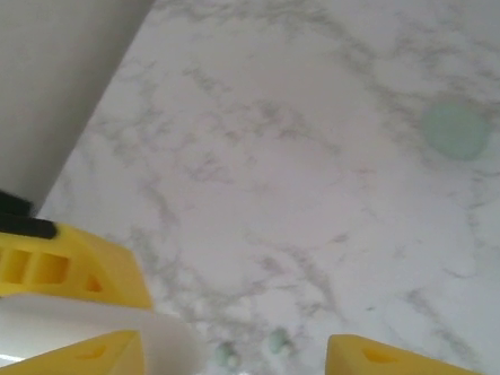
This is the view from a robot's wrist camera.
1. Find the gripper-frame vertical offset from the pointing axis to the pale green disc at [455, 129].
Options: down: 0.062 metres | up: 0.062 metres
down: 0.062 metres
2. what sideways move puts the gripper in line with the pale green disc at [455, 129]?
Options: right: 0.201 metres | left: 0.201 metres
right: 0.201 metres
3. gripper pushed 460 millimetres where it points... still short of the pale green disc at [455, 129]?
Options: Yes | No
No
